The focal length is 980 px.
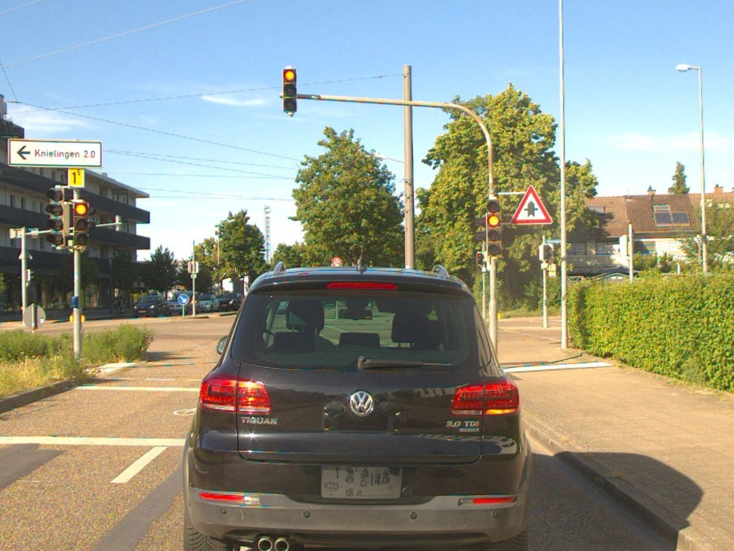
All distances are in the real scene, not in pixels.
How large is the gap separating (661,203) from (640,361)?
60.3m

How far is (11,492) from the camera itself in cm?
753

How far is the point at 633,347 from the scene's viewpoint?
60.5 ft

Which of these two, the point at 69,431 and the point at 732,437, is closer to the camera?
the point at 732,437

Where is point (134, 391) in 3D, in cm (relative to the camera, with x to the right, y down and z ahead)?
(-362, 172, 1528)

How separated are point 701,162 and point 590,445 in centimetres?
2444

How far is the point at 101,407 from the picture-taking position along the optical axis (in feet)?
42.9

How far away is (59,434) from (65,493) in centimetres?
320

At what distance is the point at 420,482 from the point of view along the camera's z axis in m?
4.78

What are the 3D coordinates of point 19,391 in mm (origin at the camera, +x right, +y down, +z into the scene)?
(-4818, 1536, 13641)

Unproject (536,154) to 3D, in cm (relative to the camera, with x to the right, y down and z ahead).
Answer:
(858, -585, 4941)

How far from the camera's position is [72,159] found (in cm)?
1932

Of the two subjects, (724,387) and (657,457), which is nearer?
(657,457)

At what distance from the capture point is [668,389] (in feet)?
46.3

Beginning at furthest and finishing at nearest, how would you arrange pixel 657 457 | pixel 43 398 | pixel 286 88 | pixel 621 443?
pixel 286 88 > pixel 43 398 > pixel 621 443 > pixel 657 457

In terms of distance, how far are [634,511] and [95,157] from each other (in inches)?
586

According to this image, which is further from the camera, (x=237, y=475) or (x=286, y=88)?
(x=286, y=88)

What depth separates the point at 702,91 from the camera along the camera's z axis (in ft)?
104

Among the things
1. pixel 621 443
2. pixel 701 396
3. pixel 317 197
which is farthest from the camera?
pixel 317 197

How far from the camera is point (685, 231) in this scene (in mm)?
72018

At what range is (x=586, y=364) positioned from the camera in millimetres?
19565

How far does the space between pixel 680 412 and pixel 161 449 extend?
612cm

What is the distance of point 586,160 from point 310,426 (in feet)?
159
